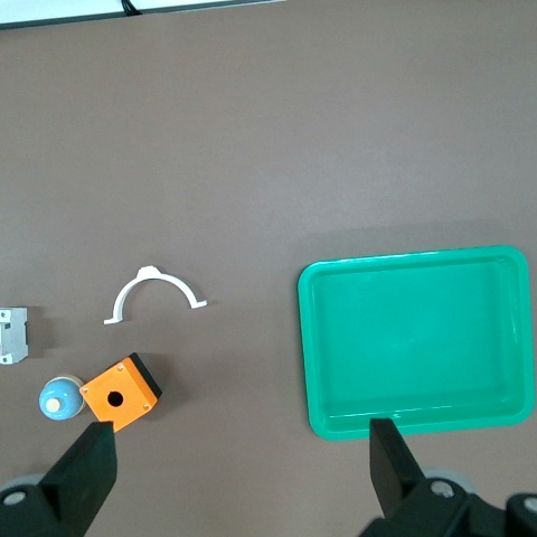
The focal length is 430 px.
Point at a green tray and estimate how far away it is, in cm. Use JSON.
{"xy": [418, 338], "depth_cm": 64.7}
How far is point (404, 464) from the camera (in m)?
0.117
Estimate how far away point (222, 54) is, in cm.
62.5
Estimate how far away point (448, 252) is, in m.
0.625
